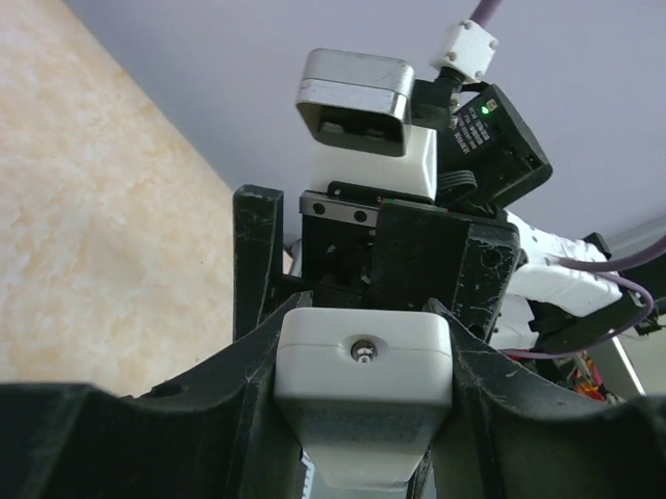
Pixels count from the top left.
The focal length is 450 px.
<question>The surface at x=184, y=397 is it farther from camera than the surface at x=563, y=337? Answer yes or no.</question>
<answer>No.</answer>
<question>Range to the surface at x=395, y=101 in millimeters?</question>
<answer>162</answer>
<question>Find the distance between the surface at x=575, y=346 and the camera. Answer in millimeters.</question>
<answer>470</answer>
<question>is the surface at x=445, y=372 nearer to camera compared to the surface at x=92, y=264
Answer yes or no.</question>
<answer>Yes.</answer>
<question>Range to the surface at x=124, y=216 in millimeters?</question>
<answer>522</answer>
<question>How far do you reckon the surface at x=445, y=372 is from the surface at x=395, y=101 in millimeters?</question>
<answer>108</answer>
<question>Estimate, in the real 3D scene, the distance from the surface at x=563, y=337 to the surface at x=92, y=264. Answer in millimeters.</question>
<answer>498</answer>
